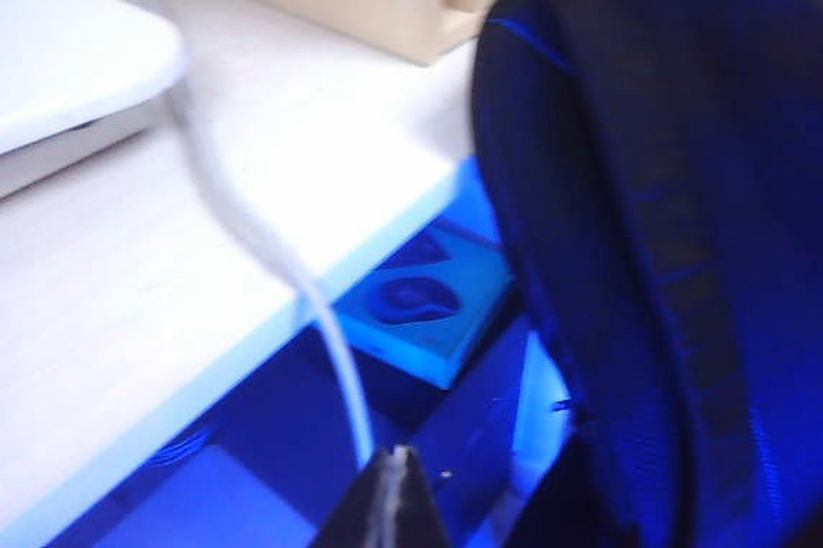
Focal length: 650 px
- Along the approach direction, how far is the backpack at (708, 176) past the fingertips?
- The approach depth from the fingertips to the backpack at (708, 176) is about 299 mm.
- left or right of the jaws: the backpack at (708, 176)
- In the photo, the backpack at (708, 176) is found to the right of the gripper.
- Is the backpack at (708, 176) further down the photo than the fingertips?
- No.
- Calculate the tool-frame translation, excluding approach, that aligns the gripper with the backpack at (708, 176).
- In the end effector's frame, pointing the fingers straight at the backpack at (708, 176) calls for a shift of 159 mm to the right and 101 mm down.
